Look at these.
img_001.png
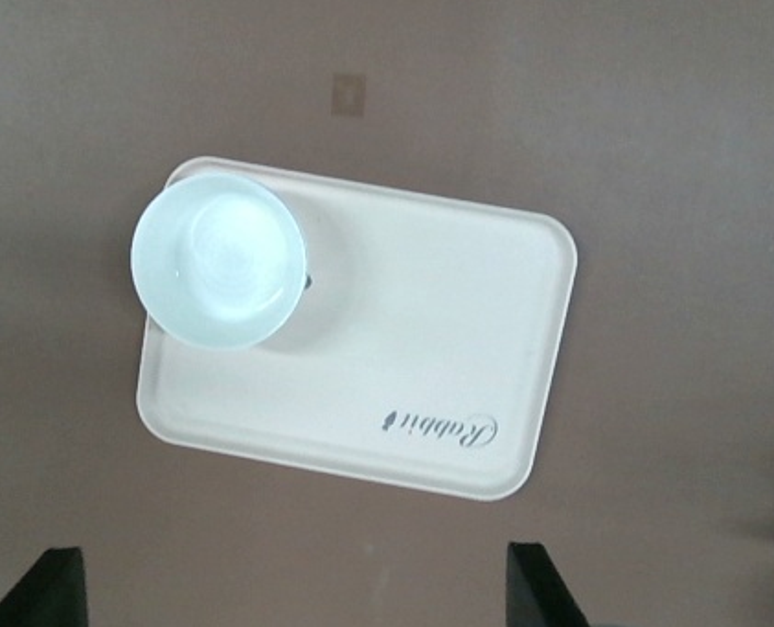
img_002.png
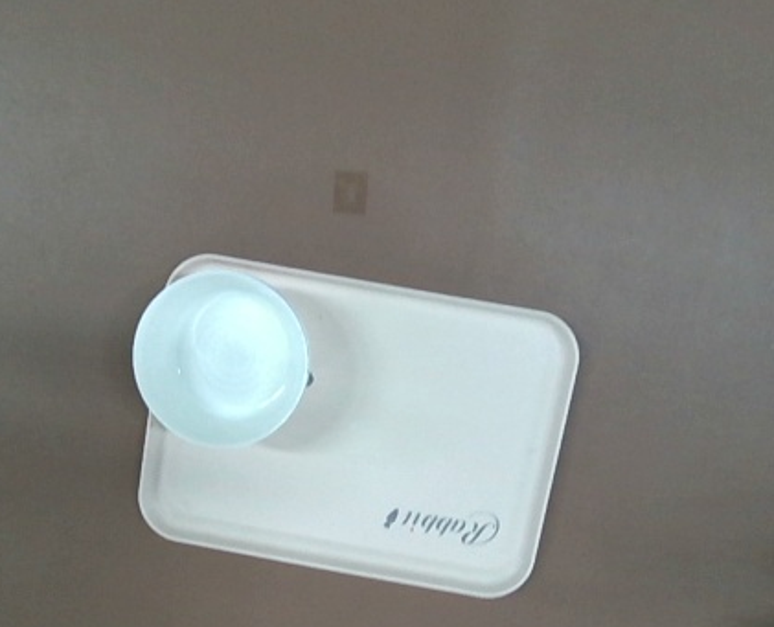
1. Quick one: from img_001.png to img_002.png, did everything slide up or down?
down
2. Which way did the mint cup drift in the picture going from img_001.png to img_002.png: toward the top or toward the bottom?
toward the bottom
